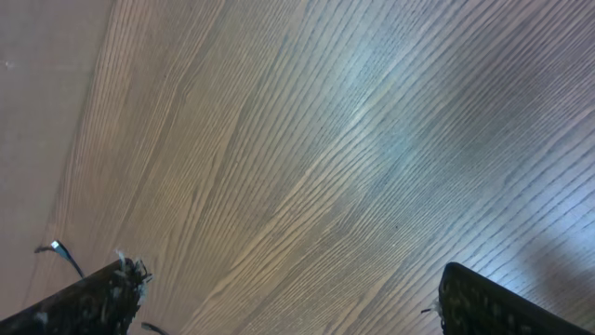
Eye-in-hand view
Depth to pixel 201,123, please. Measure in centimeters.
43.5

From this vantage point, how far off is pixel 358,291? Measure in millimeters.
410

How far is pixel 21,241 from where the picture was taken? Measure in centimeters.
63.9

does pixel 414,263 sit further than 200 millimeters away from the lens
yep

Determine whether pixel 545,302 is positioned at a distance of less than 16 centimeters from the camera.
nope

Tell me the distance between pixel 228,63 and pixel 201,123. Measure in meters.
0.096

